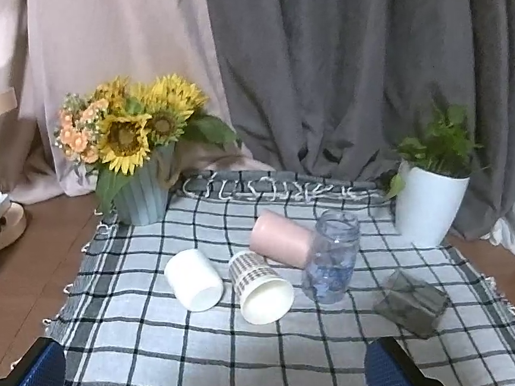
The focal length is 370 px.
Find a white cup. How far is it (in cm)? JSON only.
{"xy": [193, 279], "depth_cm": 47.0}
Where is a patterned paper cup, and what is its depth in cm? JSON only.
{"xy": [259, 287], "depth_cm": 44.1}
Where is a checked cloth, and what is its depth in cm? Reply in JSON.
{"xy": [219, 385], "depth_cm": 38.6}
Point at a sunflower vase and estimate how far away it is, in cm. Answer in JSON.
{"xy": [138, 154], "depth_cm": 53.0}
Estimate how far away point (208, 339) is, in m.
0.45
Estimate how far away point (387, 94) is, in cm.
68.5
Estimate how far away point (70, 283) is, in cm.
54.4
